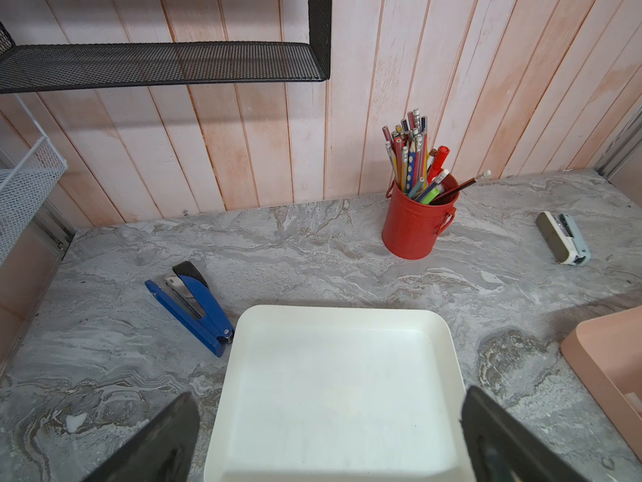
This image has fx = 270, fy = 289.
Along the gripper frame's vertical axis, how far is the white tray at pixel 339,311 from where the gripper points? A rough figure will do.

You'd move 15 centimetres down.

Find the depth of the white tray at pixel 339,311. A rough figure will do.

Approximately 36 centimetres.

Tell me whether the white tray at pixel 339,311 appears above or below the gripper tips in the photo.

The white tray at pixel 339,311 appears above the gripper tips in the photo.

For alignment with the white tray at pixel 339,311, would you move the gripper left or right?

I'd say right.

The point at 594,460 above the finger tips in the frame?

No.

